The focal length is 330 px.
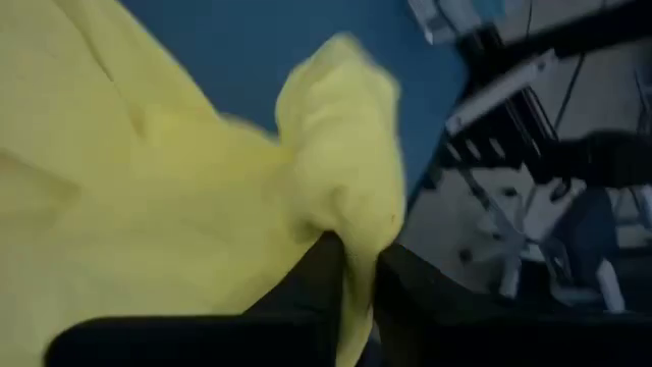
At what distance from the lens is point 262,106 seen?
0.309 m

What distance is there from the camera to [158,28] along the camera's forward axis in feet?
0.841

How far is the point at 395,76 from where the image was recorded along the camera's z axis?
41.3 centimetres

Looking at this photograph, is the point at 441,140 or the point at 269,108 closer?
the point at 269,108

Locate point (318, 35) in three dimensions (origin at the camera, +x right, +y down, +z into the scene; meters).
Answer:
(-0.011, -0.160, 0.346)

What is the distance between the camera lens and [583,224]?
158.8cm

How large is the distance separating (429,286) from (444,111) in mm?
448

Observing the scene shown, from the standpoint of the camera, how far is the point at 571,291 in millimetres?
1600

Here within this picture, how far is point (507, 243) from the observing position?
2.200 metres

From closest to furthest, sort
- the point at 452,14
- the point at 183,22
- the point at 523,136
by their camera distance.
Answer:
the point at 183,22
the point at 452,14
the point at 523,136

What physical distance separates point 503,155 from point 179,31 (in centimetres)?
57.2

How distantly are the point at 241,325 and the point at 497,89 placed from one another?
1.635ft

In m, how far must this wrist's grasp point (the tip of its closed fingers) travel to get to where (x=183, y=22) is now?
0.255

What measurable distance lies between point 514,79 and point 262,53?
0.339 metres

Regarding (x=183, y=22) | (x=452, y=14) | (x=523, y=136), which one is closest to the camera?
(x=183, y=22)

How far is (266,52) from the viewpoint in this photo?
312 millimetres

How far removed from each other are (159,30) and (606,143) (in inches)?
25.06

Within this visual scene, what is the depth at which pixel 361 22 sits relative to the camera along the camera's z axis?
0.379 meters

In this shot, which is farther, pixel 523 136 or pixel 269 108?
pixel 523 136

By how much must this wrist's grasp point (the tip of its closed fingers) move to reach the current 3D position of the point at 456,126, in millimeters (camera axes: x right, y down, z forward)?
(174, -105, 363)

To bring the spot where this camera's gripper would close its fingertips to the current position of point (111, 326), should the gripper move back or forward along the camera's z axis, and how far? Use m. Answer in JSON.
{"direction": "back", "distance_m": 0.075}

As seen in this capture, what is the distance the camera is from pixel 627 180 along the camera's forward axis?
51.6 centimetres

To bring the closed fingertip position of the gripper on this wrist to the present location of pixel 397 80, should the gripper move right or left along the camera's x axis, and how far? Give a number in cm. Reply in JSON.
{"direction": "right", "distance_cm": 7.7}

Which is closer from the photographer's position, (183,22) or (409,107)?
(183,22)

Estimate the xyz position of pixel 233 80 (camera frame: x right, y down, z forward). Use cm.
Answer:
(-8.5, -9.5, 29.4)

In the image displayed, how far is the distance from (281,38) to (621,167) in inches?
21.78

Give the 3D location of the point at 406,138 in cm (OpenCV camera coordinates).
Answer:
(10.1, -6.3, 42.5)
